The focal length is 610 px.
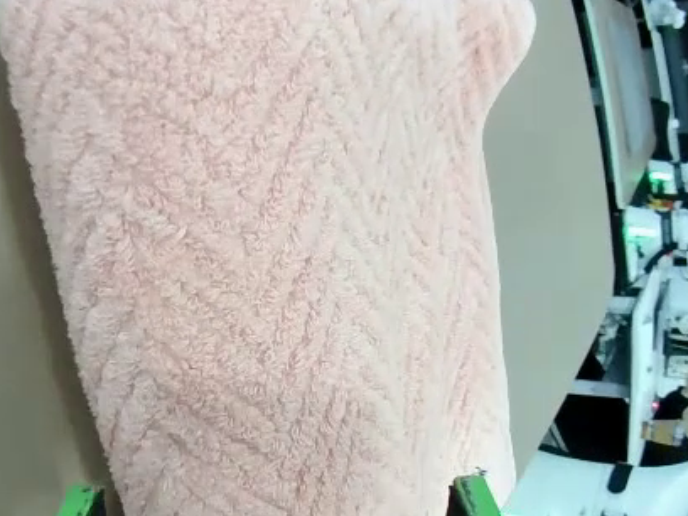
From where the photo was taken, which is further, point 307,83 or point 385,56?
point 385,56

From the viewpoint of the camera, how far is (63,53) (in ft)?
0.37

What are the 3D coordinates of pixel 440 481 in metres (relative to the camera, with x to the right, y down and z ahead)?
(0.034, 0.075, 0.196)

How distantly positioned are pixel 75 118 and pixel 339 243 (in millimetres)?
67

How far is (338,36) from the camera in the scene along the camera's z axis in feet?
0.47

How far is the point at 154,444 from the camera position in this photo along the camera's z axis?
0.13 meters

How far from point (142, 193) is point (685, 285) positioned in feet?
9.63

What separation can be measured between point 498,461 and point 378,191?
15.3cm

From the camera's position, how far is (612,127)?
1.48 m

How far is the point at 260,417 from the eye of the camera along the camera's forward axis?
135mm

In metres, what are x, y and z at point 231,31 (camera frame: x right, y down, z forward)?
(-0.023, -0.049, 0.123)

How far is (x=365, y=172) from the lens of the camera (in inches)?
6.07

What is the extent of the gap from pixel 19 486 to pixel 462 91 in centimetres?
18.3

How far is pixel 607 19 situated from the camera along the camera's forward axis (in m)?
1.61

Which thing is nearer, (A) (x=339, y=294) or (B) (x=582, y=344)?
(A) (x=339, y=294)

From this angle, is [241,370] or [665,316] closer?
[241,370]

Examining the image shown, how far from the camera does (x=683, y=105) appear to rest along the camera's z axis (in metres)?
3.68
